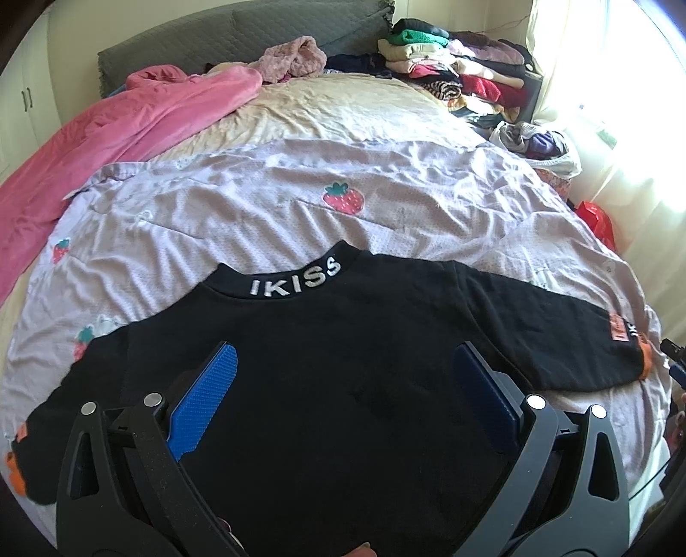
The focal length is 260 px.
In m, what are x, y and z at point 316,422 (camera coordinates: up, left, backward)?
(-0.110, 0.019, -0.174)

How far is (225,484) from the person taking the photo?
136 millimetres

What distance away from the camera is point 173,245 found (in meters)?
0.288

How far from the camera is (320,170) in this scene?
38.9 cm

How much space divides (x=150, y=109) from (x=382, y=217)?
764 mm

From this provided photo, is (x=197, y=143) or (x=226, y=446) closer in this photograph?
(x=226, y=446)

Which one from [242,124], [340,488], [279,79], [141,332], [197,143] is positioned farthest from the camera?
[279,79]

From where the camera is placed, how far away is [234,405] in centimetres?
18.0

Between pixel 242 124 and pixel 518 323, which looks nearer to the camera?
pixel 518 323

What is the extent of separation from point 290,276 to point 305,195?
5.88 inches

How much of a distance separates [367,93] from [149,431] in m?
1.156

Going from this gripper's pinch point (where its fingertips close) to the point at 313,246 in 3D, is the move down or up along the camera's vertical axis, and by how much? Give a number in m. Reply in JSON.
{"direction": "up", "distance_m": 0.067}

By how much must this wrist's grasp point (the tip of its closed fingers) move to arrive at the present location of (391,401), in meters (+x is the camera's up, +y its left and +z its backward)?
(-0.068, -0.039, -0.063)

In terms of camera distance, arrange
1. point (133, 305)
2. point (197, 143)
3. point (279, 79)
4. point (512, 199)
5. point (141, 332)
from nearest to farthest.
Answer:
point (141, 332) < point (133, 305) < point (512, 199) < point (197, 143) < point (279, 79)

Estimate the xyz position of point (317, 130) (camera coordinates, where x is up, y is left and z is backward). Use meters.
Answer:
(0.349, 0.060, -0.575)

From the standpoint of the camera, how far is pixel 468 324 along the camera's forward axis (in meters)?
0.237

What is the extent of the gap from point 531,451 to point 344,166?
437mm

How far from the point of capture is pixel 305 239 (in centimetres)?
31.5

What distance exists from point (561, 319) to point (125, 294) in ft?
1.735

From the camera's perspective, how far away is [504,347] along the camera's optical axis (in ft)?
0.713

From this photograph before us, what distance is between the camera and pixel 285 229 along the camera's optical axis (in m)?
0.321

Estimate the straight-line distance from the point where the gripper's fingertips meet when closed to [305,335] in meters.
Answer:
0.102

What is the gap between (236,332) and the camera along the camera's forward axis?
0.717 feet

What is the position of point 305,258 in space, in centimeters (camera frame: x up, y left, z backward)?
(1.7, 4.3, -29.8)

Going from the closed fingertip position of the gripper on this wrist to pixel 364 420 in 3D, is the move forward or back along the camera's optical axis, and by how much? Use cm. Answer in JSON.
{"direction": "forward", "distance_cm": 5.2}

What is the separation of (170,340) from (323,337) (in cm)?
14.7

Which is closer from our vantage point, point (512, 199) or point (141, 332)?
point (141, 332)
